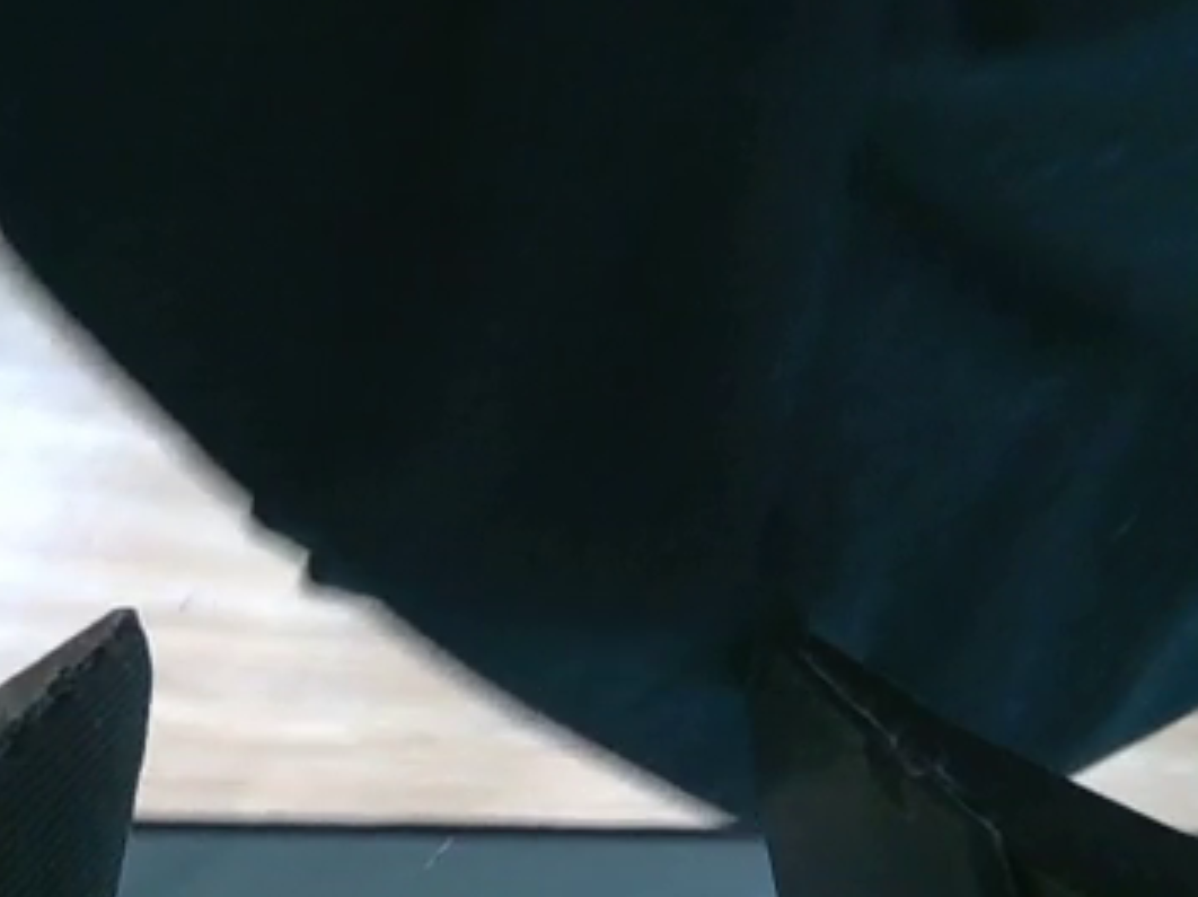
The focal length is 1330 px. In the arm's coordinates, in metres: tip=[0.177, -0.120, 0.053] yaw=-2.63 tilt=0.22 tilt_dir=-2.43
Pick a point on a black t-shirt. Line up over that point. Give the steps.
Black t-shirt: at (756, 170)
Where the gripper would land: (457, 644)
Offset right in the picture ≈ 0.032 m
Offset up in the picture ≈ 0.049 m
Picture right, in the arm's axes = (cos(yaw), sin(yaw)) = (cos(-2.63), sin(-2.63)) = (-0.872, -0.490)
Picture up, in the arm's axes = (-sin(yaw), cos(yaw)) = (0.490, -0.872)
Move = offset right × picture right + offset up × picture up = 0.032 × (-0.872, -0.490) + 0.049 × (0.490, -0.872) = (-0.004, -0.058) m
Target = tip + move = (0.177, -0.120) + (-0.004, -0.058) = (0.173, -0.178) m
Length of the move = √((-0.004)² + (-0.058)²) = 0.058 m
Already lined up (within 0.02 m)? 0.058 ≥ 0.02, so no
